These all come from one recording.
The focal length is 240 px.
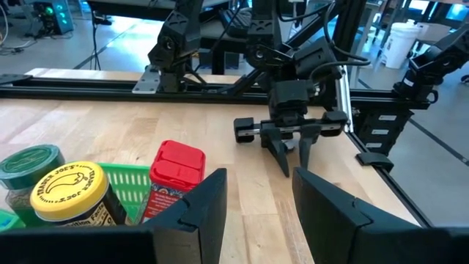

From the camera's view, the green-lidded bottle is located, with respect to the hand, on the left.
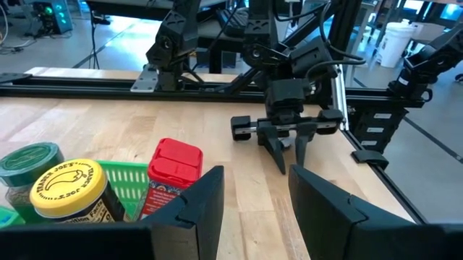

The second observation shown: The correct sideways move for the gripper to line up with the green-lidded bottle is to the left.
